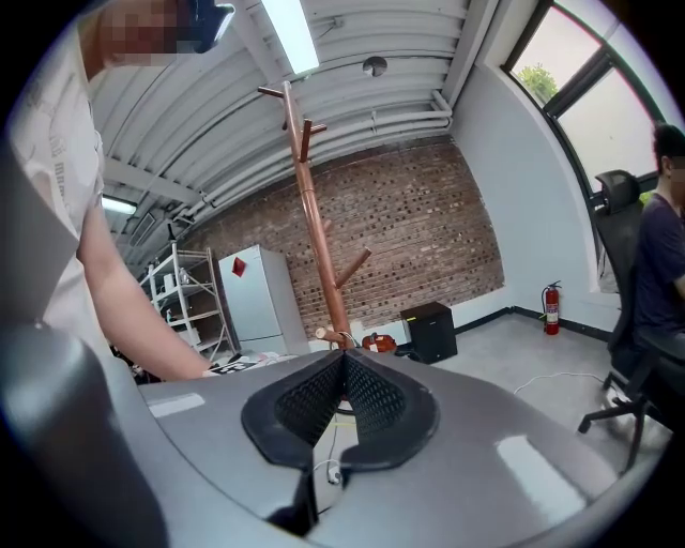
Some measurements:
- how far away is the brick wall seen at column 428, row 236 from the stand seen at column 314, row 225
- 1.75m or so.
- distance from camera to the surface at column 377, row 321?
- That's 1.78m.
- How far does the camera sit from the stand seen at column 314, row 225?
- The camera is 0.29m from the stand seen at column 314, row 225.
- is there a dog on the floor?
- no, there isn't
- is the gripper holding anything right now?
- no, nothing
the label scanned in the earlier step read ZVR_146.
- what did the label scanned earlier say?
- the label read ZVR_146.
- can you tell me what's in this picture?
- it's a fisheye view of a room with a brick wall, a wooden coat rack, a white cabinet, a black box, a fire extinguisher and two people, with a grey device with black gripper jaws up close.
